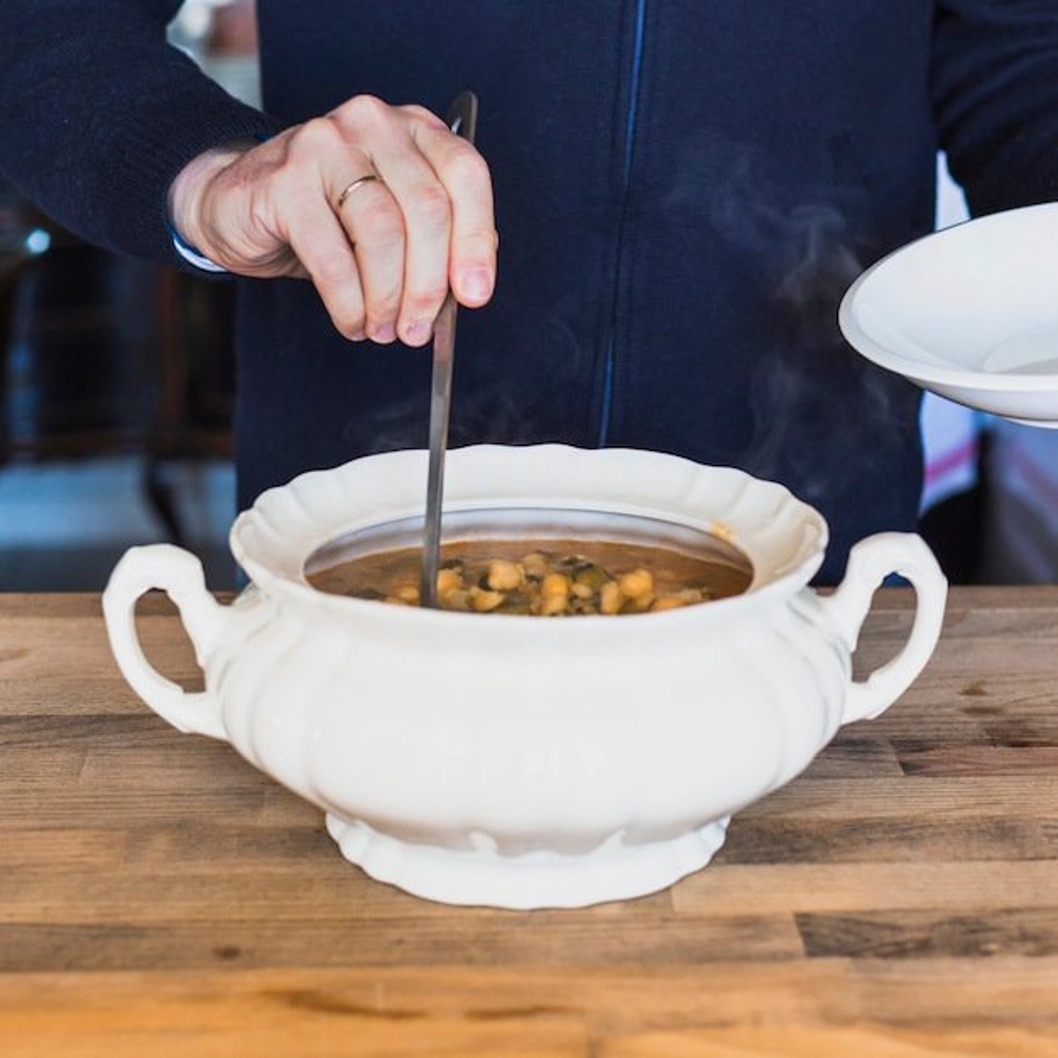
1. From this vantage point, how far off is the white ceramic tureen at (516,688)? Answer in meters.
0.88
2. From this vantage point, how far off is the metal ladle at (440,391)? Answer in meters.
0.99
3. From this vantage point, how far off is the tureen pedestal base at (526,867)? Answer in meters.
0.93
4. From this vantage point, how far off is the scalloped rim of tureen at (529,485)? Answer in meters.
1.06
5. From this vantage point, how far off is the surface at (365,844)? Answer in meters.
0.95
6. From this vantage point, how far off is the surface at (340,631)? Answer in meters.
0.90
